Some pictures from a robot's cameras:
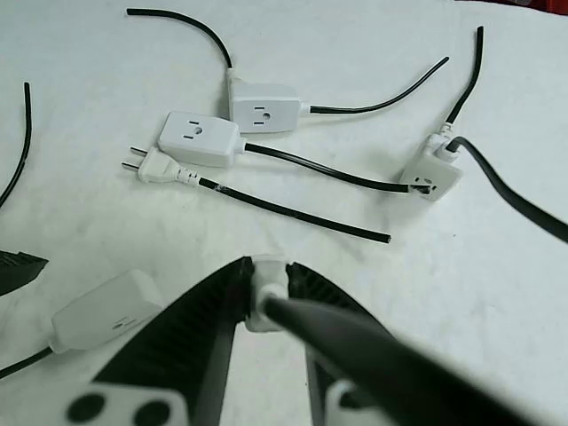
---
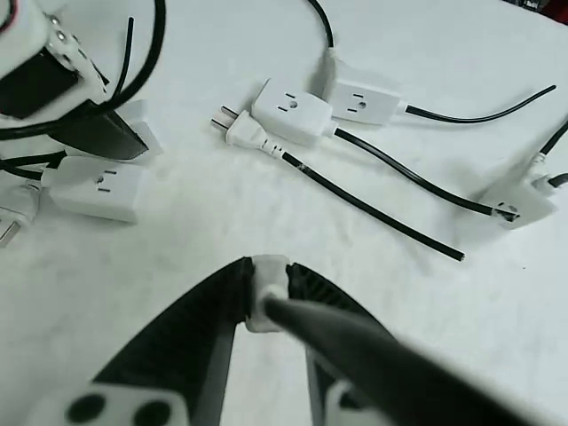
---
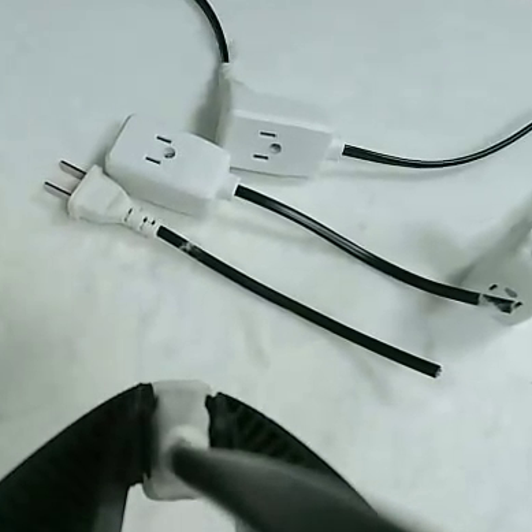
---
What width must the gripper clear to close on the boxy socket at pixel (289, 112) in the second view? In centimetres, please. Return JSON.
{"value_cm": 3}
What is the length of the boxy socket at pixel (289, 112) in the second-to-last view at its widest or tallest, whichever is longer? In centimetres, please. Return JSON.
{"value_cm": 5}
